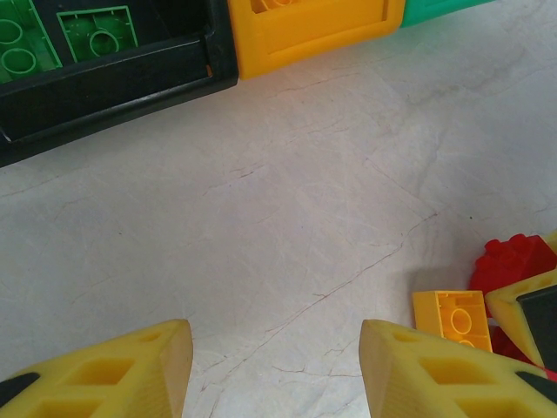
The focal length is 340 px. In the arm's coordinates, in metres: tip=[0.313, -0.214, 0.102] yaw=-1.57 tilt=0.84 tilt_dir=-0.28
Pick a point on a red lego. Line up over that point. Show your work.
Red lego: pixel (519, 259)
Going straight down, the gripper lands at: (226, 336)
Error right in the picture ≈ 0.162 m
Error up in the picture ≈ 0.039 m
Picture right, in the arm's axes = (cos(yaw), sin(yaw)) = (cos(-1.57), sin(-1.57)) = (0.001, -1.000)
Picture up, in the arm's axes = (-sin(yaw), cos(yaw)) = (1.000, 0.001)
Move = error right · picture right + error up · picture up = 0.162 · (0.001, -1.000) + 0.039 · (1.000, 0.001) = (0.039, -0.162) m
Goal = tip + move = (0.313, -0.214) + (0.039, -0.162) = (0.352, -0.376) m
Length of the move = √(0.039² + (-0.162)²) = 0.167 m
Already lined up (within 0.02 m)? 0.167 ≥ 0.02, so no
